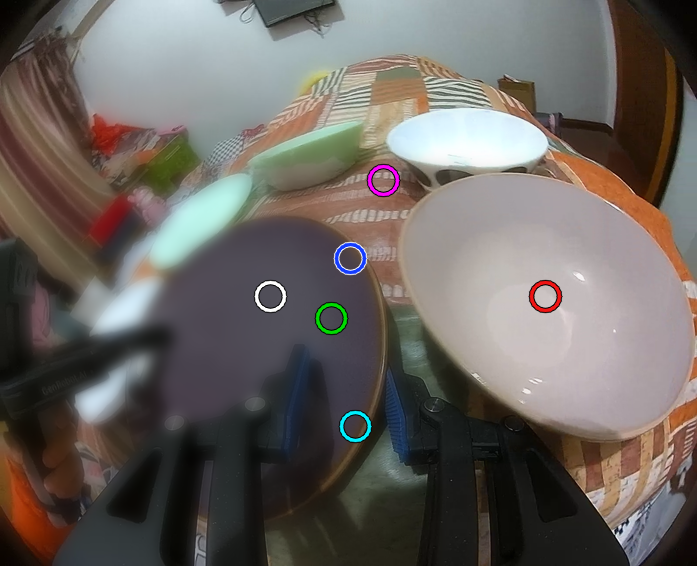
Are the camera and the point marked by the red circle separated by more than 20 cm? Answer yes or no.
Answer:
No.
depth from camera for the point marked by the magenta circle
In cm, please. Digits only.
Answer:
23.6
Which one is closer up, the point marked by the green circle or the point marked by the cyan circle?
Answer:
point marked by the cyan circle
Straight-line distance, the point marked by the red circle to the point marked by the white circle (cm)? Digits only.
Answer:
15.9
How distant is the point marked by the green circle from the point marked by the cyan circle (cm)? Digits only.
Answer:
5.2
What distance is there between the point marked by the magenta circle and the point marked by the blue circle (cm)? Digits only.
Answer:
13.7
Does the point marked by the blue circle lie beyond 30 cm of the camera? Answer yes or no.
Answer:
No.
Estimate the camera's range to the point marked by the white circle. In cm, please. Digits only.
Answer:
15.2
